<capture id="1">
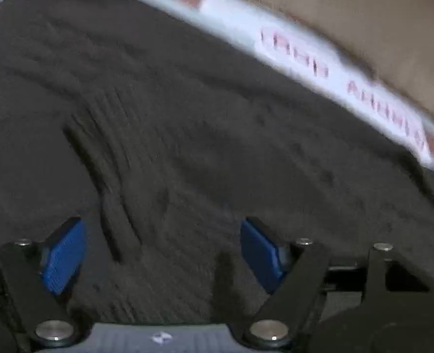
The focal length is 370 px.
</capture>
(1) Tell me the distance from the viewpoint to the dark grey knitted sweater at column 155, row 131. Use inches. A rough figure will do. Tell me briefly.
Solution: 10 inches or so.
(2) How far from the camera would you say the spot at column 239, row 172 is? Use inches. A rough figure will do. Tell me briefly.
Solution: 10 inches.
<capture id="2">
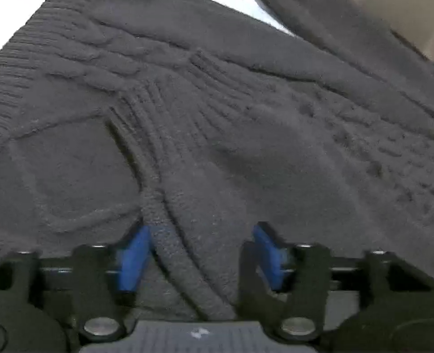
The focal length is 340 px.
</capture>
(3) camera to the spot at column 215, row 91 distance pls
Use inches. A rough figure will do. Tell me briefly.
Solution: 9 inches from the camera.
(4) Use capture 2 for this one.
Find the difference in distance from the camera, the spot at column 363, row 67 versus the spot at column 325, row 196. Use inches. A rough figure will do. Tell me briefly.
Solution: 4 inches.
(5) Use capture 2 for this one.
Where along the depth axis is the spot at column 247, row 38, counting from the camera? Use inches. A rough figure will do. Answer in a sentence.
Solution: I'd estimate 11 inches.
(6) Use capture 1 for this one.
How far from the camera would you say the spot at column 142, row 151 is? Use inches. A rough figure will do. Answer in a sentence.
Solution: It's 9 inches away.
